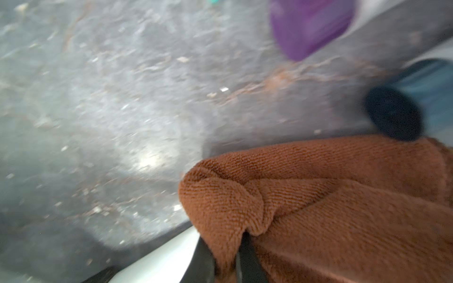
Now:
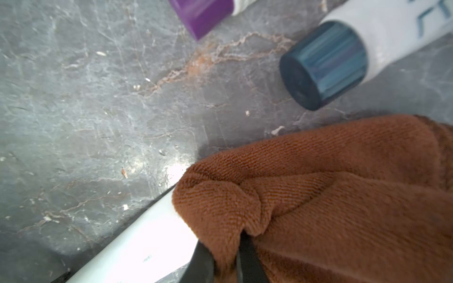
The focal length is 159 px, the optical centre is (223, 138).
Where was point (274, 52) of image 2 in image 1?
[355, 76]
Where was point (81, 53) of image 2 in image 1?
[163, 57]
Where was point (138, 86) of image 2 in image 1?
[213, 94]
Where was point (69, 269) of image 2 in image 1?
[109, 261]
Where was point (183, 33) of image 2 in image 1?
[269, 48]
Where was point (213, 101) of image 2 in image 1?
[285, 117]
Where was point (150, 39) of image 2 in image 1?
[234, 51]
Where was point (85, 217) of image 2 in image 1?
[134, 213]
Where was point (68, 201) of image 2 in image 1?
[121, 195]
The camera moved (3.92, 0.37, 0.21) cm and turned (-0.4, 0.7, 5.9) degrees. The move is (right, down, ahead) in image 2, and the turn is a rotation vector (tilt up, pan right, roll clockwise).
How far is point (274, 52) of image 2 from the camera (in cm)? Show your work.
In image 1: (355, 76)
Lens distortion: small, but non-square pixels can throw off triangulation
Depth by eye: about 8.3 cm
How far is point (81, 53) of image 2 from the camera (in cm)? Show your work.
In image 1: (163, 57)
Lens distortion: small, but non-square pixels can throw off triangulation
Depth by eye: about 8.8 cm
